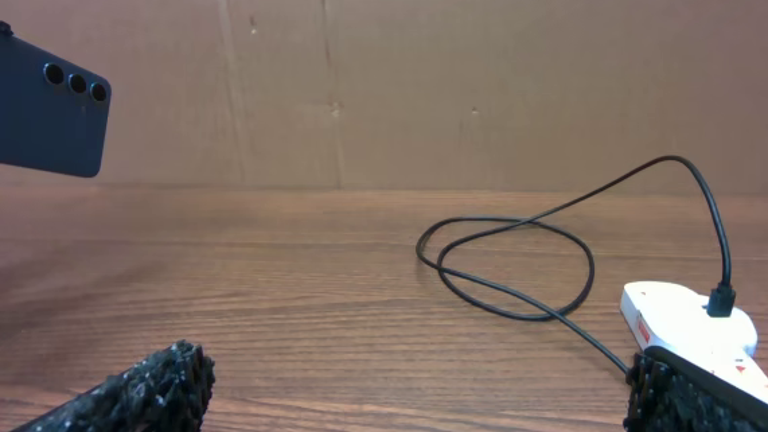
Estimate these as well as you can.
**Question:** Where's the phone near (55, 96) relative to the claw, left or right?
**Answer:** left

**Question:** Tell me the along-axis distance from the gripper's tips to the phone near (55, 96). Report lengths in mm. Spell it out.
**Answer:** two hundred thirteen millimetres

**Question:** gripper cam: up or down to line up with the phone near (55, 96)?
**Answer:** up

